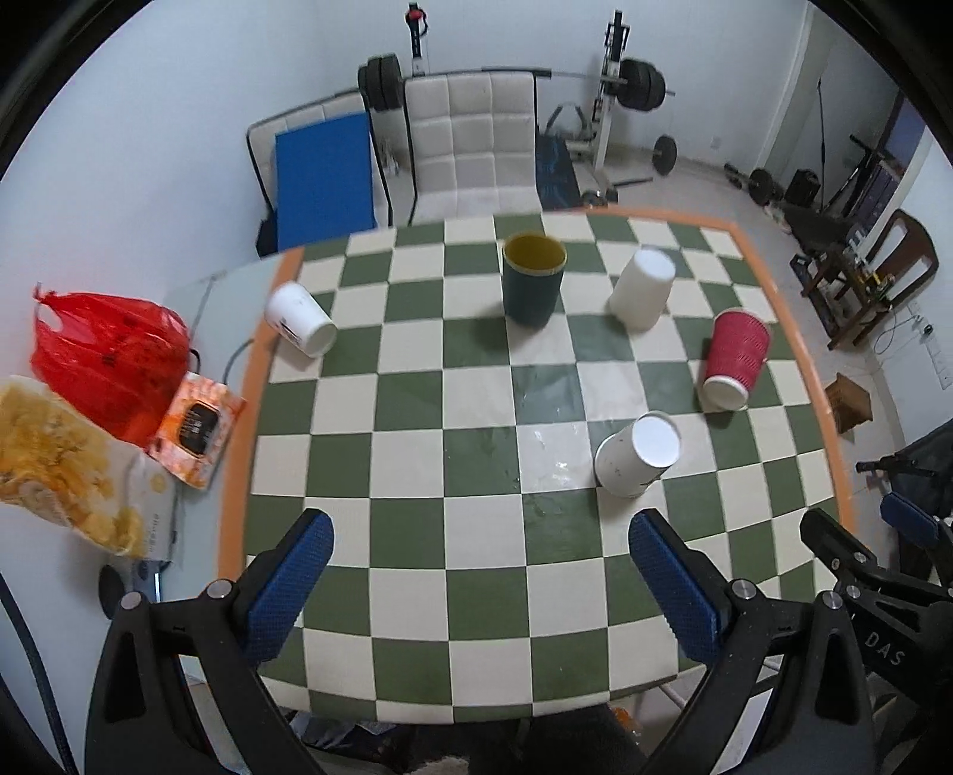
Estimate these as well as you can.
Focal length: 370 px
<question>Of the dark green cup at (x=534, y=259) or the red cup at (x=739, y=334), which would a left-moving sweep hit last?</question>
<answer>the dark green cup</answer>
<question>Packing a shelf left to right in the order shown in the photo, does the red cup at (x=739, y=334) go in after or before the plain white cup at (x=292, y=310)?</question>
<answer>after</answer>
